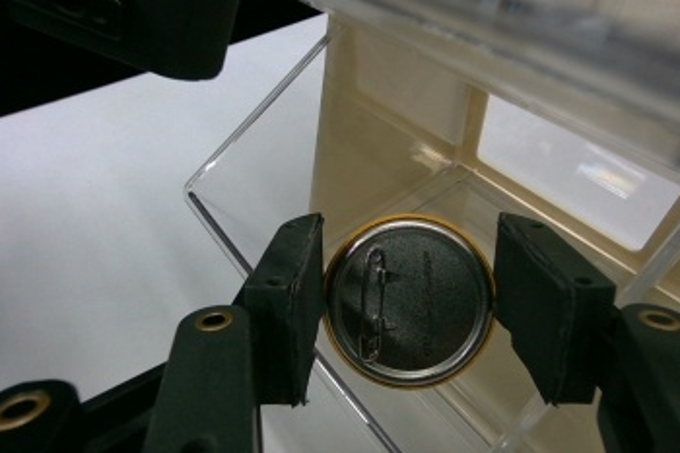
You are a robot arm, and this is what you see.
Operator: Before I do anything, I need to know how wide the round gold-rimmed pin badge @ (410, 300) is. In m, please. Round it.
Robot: 0.03
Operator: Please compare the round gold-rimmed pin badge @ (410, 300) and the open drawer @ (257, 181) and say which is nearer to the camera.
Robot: round gold-rimmed pin badge
